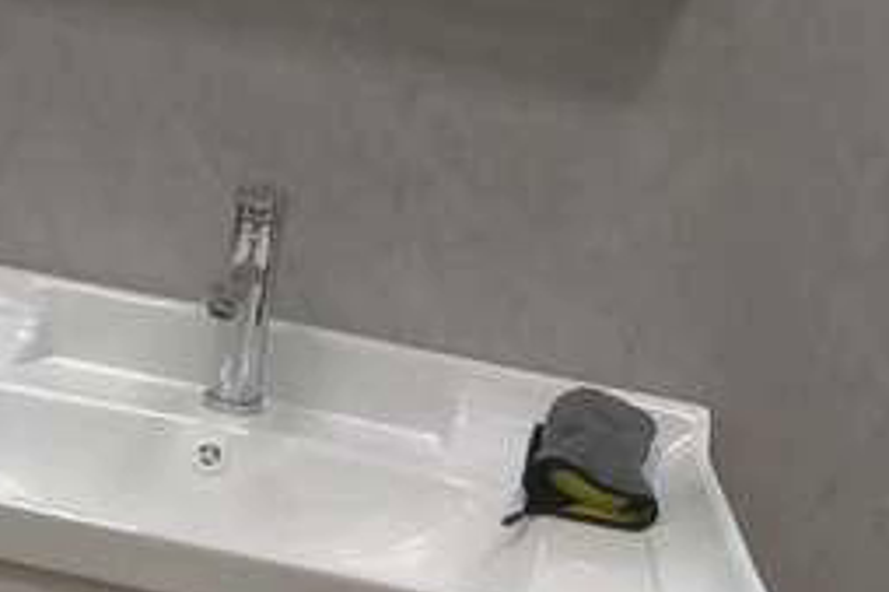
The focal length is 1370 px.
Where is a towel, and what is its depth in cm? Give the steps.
Pixel: (579, 467)
Opposite edges: (526, 455), (645, 462)
Span in the image = sqrt((645 - 526)^2 + (462 - 455)^2) = 119 px
Real span: about 9.5 cm
Depth = focal length * real span / span in the image = 1370 * 9.5 / 119 = 109.4 cm
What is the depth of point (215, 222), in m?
1.203
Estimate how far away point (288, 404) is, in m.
1.193
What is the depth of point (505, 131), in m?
1.166
